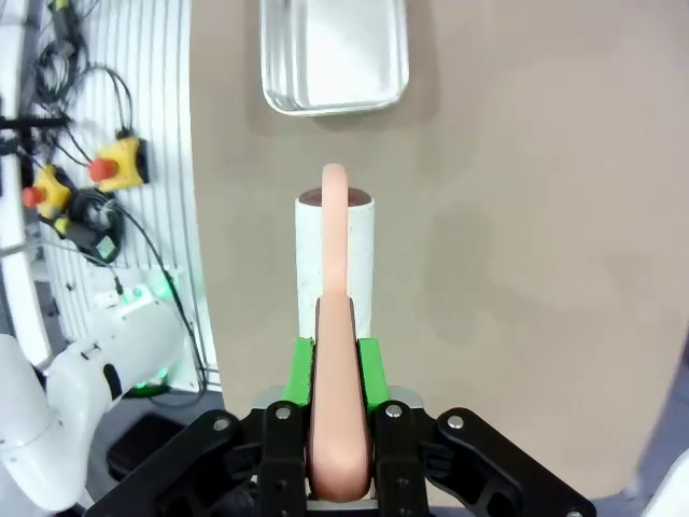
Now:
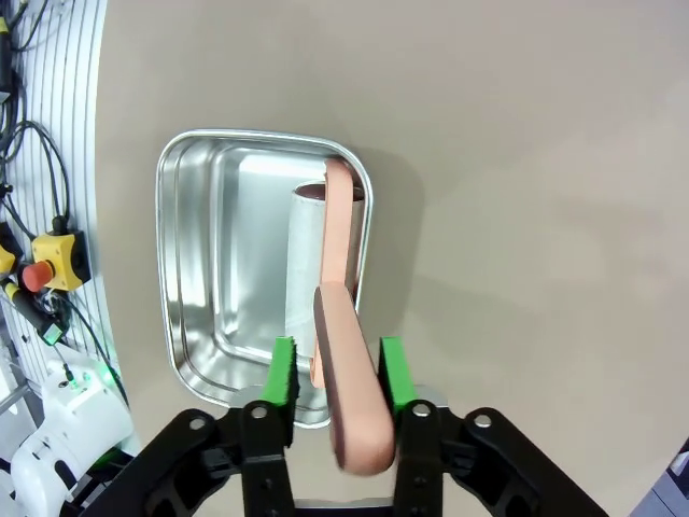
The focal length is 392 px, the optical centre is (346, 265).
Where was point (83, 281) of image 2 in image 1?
[142, 182]
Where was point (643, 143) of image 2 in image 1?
out of view
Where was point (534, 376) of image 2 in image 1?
[546, 90]
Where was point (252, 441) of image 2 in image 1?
on the gripper
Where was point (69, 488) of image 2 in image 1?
[113, 398]
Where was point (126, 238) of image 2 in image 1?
[217, 57]
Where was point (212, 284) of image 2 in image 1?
[292, 61]
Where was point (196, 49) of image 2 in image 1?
out of view
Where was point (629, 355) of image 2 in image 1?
[612, 72]
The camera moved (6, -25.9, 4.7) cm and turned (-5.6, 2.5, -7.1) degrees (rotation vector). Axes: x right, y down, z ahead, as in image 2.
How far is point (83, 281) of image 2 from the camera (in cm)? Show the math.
Match in image 1: (142, 182)
Lens distortion: too large to triangulate
Depth by eye ≈ 49.5 cm
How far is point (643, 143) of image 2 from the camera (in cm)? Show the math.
Match in image 1: out of view, so can't triangulate
Depth by eye ≈ 19.3 cm
